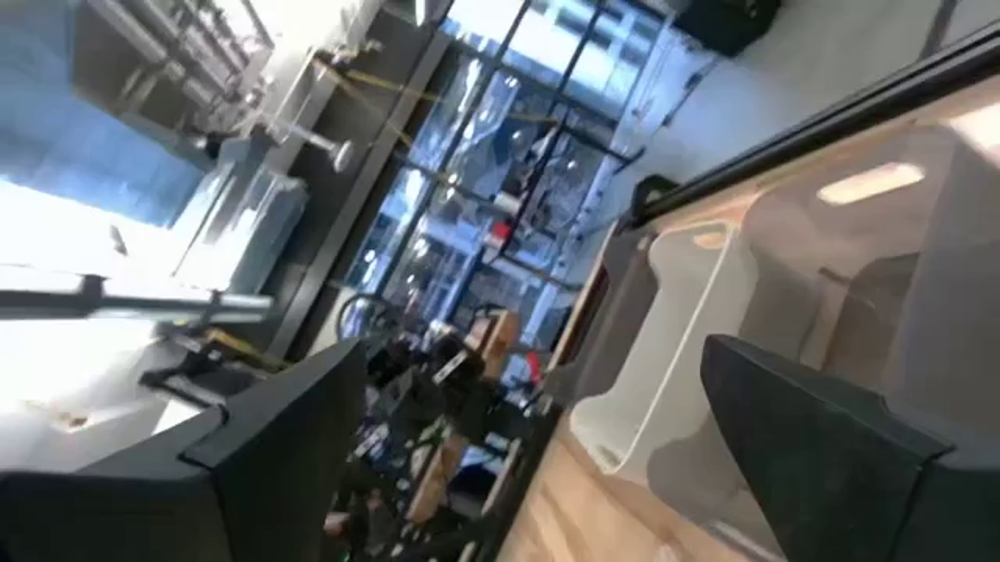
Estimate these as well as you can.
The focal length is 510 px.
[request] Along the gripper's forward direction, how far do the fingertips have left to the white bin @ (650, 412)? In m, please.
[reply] About 0.180m.
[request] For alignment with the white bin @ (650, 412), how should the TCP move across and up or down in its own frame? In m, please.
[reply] It's 0.087m right and 0.140m down.
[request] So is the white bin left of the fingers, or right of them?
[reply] Looks like right.
